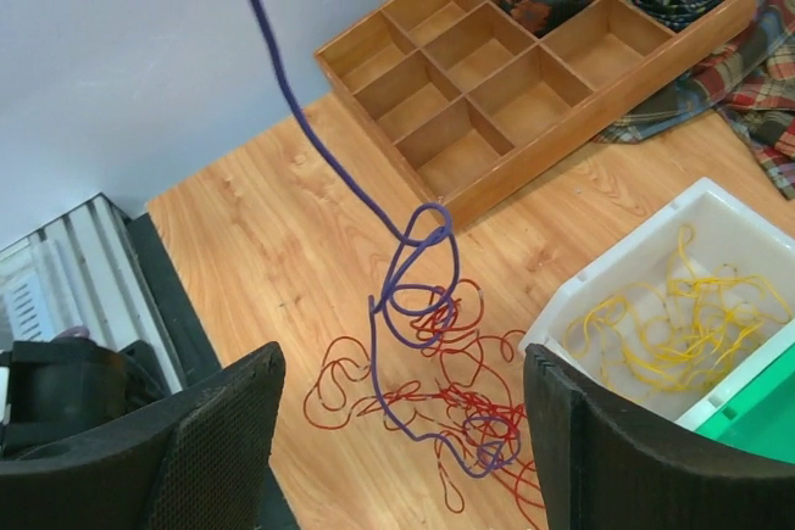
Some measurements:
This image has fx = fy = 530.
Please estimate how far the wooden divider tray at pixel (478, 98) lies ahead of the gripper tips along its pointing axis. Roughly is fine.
About 38 centimetres.
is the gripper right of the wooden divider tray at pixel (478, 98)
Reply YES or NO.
NO
